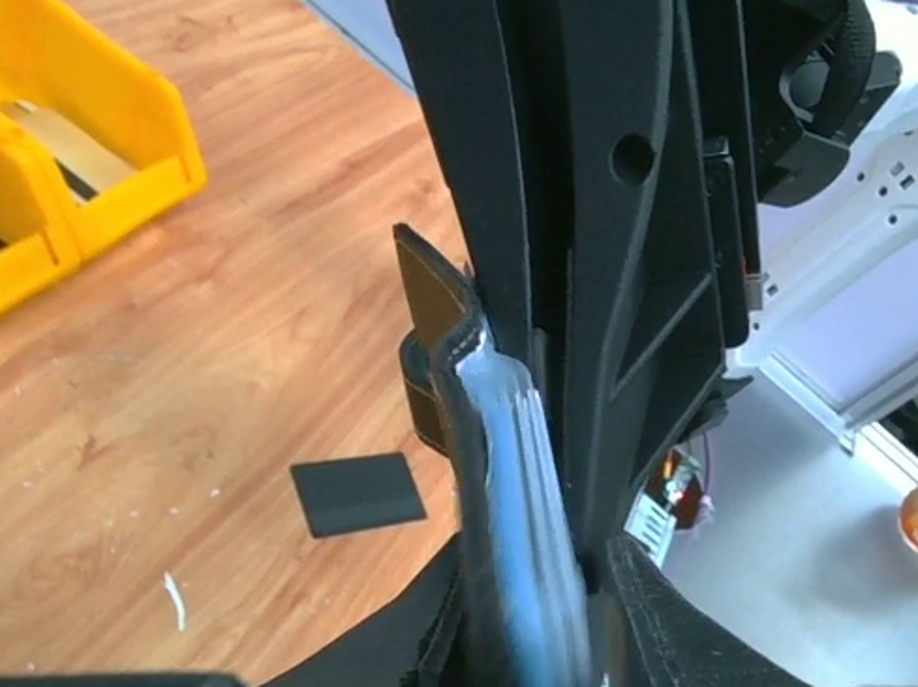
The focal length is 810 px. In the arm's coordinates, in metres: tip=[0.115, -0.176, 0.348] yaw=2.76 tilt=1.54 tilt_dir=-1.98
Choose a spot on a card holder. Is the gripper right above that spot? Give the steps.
Card holder: pixel (504, 430)
Spot straight below the gripper: (549, 537)
Gap right in the picture ≈ -0.027 m
Gap up in the picture ≈ -0.009 m, ignoring height (the point only appears above the landing spot because of the viewpoint)
Picture right, in the arm's axes = (cos(yaw), sin(yaw)) = (cos(2.76), sin(2.76)) = (-0.928, 0.372)
Picture up, in the arm's axes = (-sin(yaw), cos(yaw)) = (-0.372, -0.928)
Move = gap right × picture right + gap up × picture up = -0.027 × (-0.928, 0.372) + (-0.009) × (-0.372, -0.928) = (0.028, -0.002) m
Goal = tip + move = (0.115, -0.176) + (0.028, -0.002) = (0.143, -0.178) m
Distance to move = √(0.028² + (-0.002)²) = 0.028 m
Lined up (within 0.02 m)? 0.028 ≥ 0.02, so no
